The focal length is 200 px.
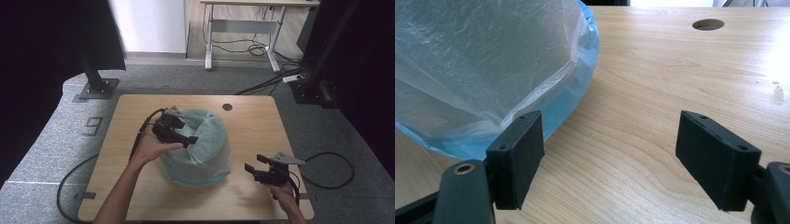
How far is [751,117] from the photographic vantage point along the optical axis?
196 mm

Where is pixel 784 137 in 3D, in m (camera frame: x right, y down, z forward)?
(0.168, 0.023, 0.175)

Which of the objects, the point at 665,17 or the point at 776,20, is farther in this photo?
the point at 665,17

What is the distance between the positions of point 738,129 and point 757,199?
0.154m

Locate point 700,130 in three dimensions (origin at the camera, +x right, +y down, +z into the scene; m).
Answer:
(0.045, 0.008, 0.084)

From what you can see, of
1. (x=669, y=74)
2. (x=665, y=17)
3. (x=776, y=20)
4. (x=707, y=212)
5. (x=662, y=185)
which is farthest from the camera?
(x=665, y=17)

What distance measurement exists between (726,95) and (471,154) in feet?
0.876

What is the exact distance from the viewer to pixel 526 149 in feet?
0.265

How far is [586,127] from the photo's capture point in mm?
232

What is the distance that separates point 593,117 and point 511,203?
0.576ft

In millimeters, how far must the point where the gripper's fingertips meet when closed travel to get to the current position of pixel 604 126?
116

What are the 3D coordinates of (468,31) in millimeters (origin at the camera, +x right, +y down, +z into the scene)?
(-86, -56, 140)

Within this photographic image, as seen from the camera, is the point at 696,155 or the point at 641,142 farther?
the point at 641,142

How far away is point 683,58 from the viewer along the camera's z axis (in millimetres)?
294

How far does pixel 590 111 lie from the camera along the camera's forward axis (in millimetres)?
251

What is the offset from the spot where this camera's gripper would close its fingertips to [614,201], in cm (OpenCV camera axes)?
(1.0, 6.7, 5.3)

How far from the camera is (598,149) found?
0.207 m

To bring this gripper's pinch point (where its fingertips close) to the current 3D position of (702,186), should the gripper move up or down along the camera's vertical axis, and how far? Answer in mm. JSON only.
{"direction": "down", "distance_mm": 24}

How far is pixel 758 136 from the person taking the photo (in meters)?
0.181

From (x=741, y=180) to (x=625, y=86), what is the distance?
213 mm

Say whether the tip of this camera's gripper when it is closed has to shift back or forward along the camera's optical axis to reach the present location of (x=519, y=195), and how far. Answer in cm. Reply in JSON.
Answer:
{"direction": "back", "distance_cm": 4.0}

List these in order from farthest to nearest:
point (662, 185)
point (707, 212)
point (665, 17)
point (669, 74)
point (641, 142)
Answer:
point (665, 17) > point (669, 74) > point (641, 142) > point (662, 185) > point (707, 212)

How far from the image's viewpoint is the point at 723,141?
0.235 feet

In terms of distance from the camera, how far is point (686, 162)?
95 millimetres

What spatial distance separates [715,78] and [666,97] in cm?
6.9

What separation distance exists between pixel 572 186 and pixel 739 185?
0.139 meters

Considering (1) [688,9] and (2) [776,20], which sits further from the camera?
(1) [688,9]
